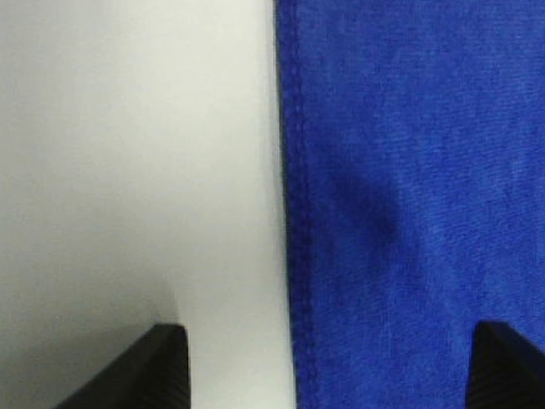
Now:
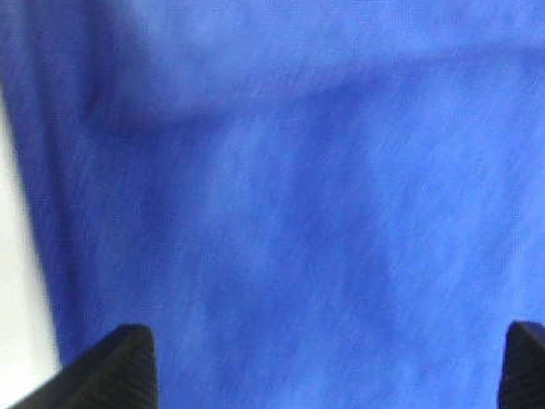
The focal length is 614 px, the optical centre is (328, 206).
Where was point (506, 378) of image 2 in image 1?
on the gripper
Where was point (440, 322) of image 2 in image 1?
out of view
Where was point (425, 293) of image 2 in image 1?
out of view
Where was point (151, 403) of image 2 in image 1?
on the gripper
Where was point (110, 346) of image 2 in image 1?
on the gripper
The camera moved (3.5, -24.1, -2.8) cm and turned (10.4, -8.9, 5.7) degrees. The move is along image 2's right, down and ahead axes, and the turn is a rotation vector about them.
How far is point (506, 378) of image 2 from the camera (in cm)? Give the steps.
Match in image 1: it moves with the camera, so can't triangulate
Estimated depth ≈ 11.8 cm
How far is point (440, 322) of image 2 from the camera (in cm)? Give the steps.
Match in image 1: out of view, so can't triangulate
Estimated depth ≈ 19.8 cm
